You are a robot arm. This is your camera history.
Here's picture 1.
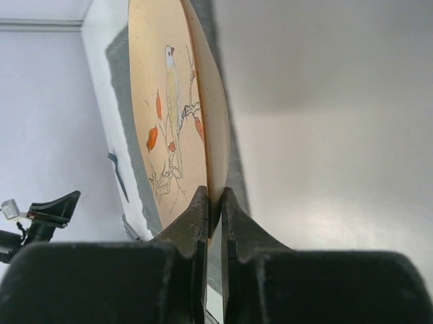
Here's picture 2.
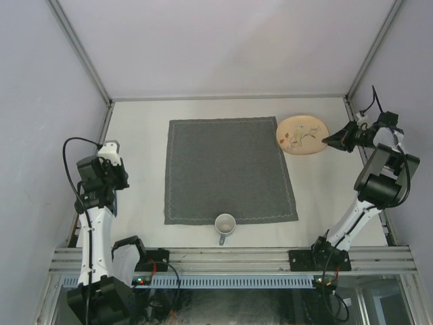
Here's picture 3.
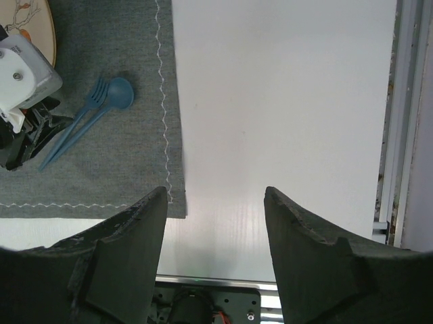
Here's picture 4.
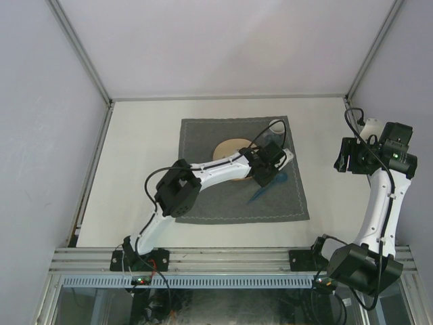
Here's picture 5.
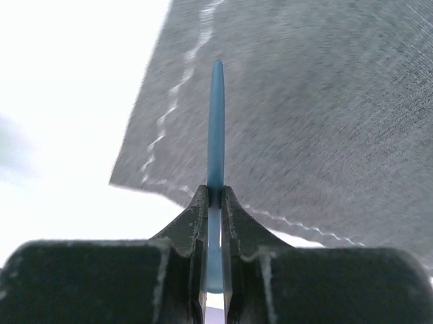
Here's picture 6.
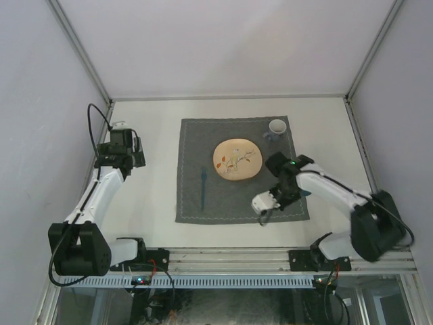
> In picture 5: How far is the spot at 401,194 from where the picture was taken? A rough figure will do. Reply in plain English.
The depth at the spot at 401,194 is 9 in.
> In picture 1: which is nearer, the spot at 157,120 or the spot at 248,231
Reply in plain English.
Measured from the camera, the closer of the spot at 157,120 and the spot at 248,231 is the spot at 248,231.
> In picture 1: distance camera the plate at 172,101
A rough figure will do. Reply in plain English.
The plate at 172,101 is at a depth of 8 in.
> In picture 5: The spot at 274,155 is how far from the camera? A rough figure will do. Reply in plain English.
The spot at 274,155 has a depth from the camera of 8 in.
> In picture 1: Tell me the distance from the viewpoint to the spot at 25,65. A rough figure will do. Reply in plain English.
The distance from the camera to the spot at 25,65 is 34 in.
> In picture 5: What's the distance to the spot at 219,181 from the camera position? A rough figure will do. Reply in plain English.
The z-distance from the camera to the spot at 219,181 is 6 in.
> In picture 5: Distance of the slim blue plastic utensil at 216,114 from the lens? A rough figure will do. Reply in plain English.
The slim blue plastic utensil at 216,114 is at a depth of 5 in.
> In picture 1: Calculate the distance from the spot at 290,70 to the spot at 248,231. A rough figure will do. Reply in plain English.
Measured in 3D, the distance from the spot at 290,70 to the spot at 248,231 is 7 in.
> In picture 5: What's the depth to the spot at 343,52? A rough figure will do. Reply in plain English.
The camera sees the spot at 343,52 at a depth of 6 in.
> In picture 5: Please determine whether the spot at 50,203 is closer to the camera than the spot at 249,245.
no
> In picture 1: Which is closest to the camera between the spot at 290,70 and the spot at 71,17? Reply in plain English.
Comparing how far the spot at 290,70 and the spot at 71,17 are from the camera, the nearer is the spot at 290,70.
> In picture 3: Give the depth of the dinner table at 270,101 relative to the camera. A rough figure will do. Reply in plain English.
From where the picture was taken, the dinner table at 270,101 is about 14 in away.
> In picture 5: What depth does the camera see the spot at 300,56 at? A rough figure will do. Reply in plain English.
The distance from the camera to the spot at 300,56 is 6 in.
